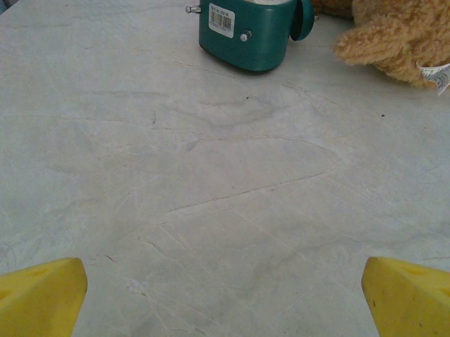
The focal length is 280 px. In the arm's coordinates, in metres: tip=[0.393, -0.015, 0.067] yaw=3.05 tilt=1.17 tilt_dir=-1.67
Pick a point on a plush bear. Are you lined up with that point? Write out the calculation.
Plush bear: at (394, 43)
Where the gripper would land if lowered straight down: (221, 311)
Gap right in the picture ≈ 0.122 m
Gap up in the picture ≈ 0.159 m
Picture right, in the arm's axes = (cos(yaw), sin(yaw)) = (cos(3.05), sin(3.05)) = (-0.996, 0.091)
Picture up, in the arm's axes = (-sin(yaw), cos(yaw)) = (-0.091, -0.996)
Move = gap right × picture right + gap up × picture up = 0.122 × (-0.996, 0.091) + 0.159 × (-0.091, -0.996) = (-0.136, -0.147) m
New position = tip + move = (0.393, -0.015) + (-0.136, -0.147) = (0.257, -0.162) m
Length of the move = √((-0.136)² + (-0.147)²) = 0.200 m
Lined up (within 0.02 m)? 0.200 ≥ 0.02, so no
